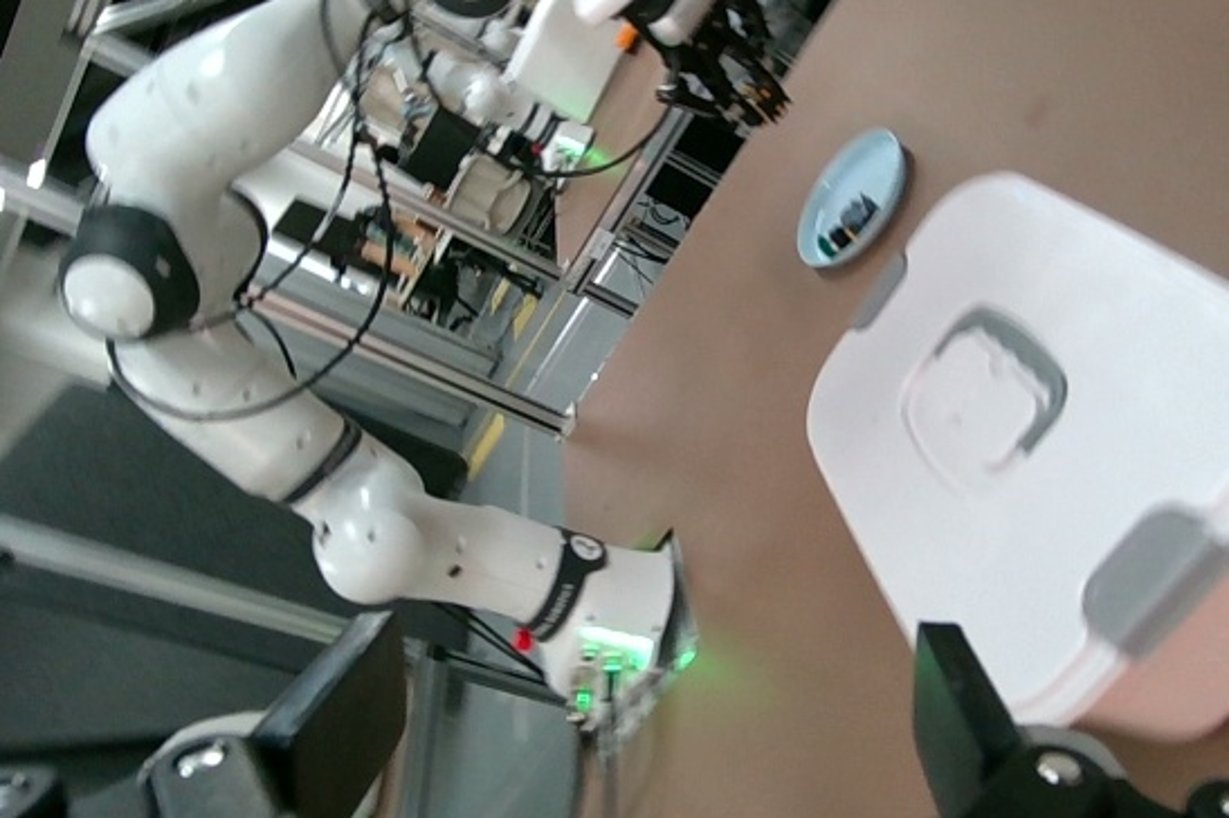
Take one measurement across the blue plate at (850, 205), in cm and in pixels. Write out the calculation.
Actual span ~ 17.7 cm
Edge pixels: (811, 264), (895, 138)
Apparent span = sqrt((895 - 811)**2 + (264 - 138)**2) = 151 px
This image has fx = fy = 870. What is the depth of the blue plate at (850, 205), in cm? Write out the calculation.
Depth = focal length * actual span / apparent span = 870 * 17.7 / 151 = 102.0 cm
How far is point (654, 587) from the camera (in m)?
0.993
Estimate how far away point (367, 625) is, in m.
0.142
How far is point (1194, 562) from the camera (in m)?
0.346
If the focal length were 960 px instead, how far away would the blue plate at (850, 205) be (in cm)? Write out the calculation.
Depth = focal length * actual span / apparent span = 960 * 17.7 / 151 = 112.5 cm
